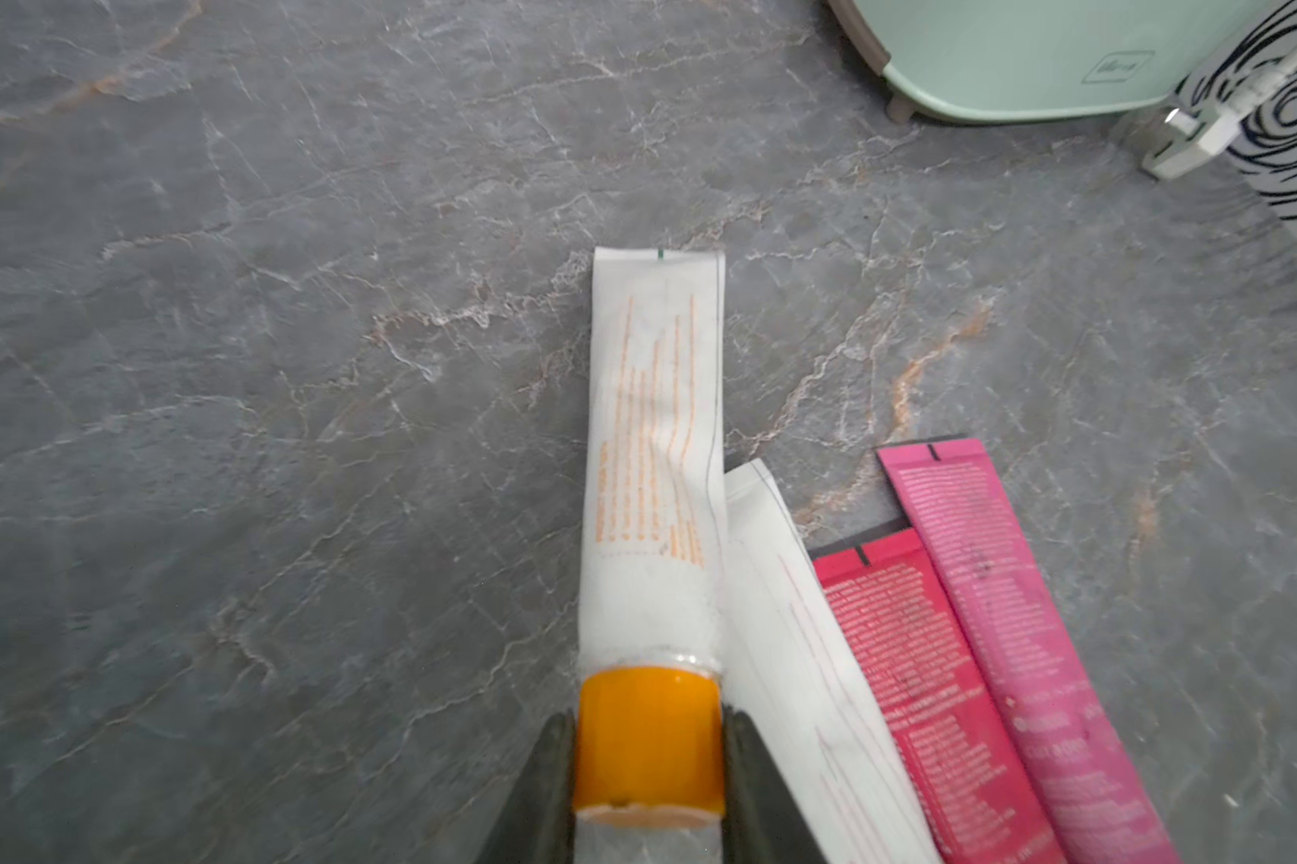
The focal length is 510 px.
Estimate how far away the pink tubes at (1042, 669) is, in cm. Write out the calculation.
Real size ≈ 3.0 cm
Edge pixels: (991, 694), (1076, 654)
Size in the image = √((1076 − 991)² + (694 − 654)²) = 94 px
Distance from the camera = focal length × real size / size in the image = 510 × 3.0 / 94 = 16.3 cm
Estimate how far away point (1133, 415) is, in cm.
23.2
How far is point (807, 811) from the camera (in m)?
0.125
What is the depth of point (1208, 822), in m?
0.171
